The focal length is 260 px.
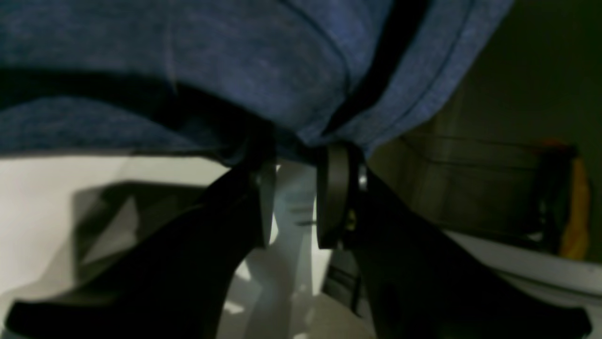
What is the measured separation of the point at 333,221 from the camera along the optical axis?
0.092m

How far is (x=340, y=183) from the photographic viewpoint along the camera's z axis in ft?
0.287
